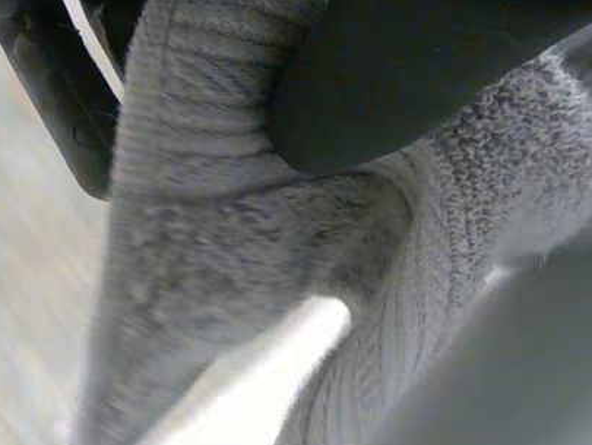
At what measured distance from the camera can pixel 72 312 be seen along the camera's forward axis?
62.3 cm

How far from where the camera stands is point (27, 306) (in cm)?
60.9

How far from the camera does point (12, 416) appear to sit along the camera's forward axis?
23.95 inches

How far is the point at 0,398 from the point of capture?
1.984 ft

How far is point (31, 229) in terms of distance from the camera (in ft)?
1.995

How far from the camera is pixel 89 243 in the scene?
62.5cm

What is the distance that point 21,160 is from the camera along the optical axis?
0.603m
